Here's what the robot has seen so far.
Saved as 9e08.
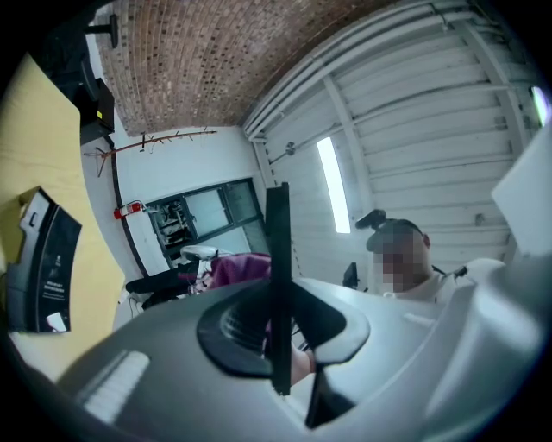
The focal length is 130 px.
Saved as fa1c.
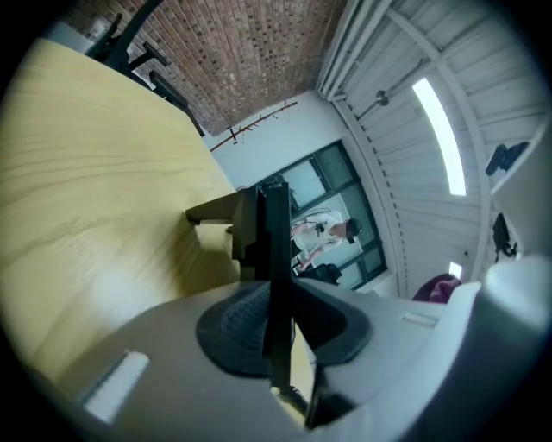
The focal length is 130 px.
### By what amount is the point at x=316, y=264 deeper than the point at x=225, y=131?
68 cm farther.

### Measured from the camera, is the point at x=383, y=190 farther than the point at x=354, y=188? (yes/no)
no

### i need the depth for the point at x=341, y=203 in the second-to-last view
138 cm.

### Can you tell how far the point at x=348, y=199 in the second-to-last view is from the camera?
It's about 164 cm away.

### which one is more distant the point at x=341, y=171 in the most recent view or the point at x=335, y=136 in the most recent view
The point at x=341, y=171 in the most recent view lies farther out.

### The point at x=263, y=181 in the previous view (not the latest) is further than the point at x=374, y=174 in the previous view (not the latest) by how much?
Estimated 135 cm.

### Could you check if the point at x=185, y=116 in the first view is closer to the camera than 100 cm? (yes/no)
no

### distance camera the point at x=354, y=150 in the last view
The camera is 210 cm from the point at x=354, y=150 in the last view.

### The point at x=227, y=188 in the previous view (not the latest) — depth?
I'd say 250 cm.

